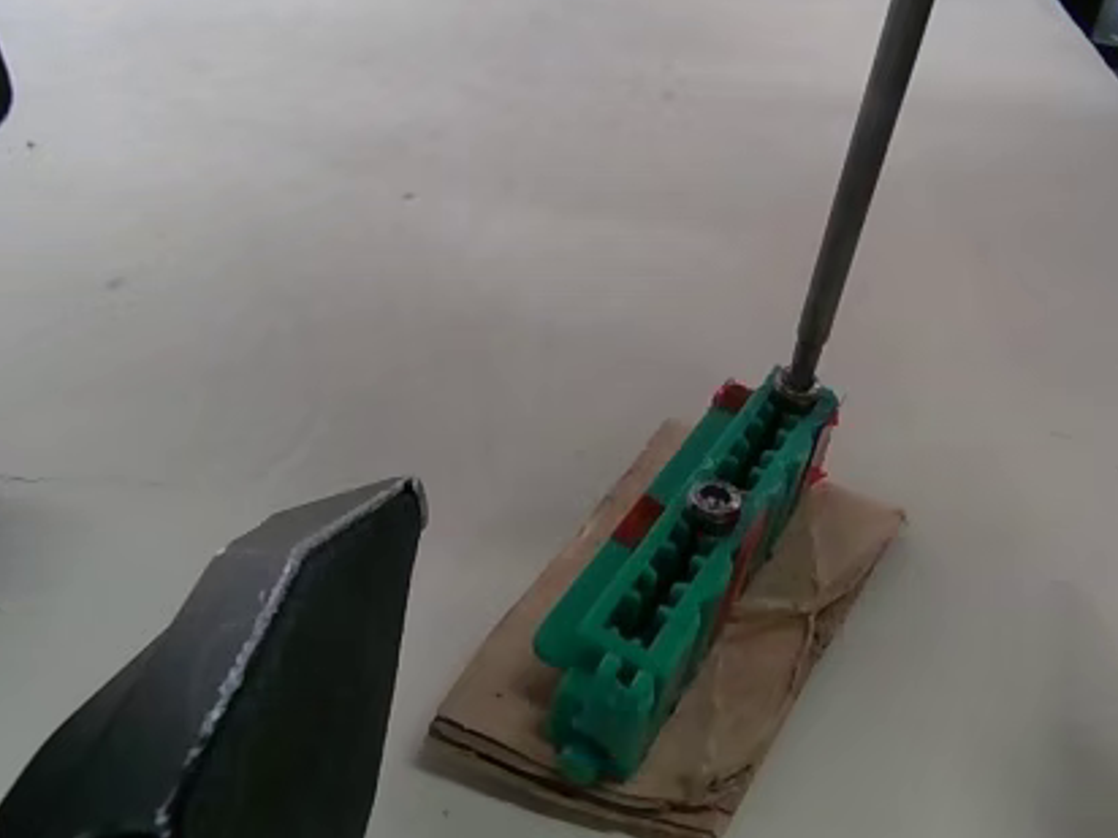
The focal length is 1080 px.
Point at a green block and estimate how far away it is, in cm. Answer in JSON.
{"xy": [628, 638], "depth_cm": 9.3}
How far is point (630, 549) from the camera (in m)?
0.10
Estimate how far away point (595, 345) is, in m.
0.14
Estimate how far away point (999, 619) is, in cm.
10.9
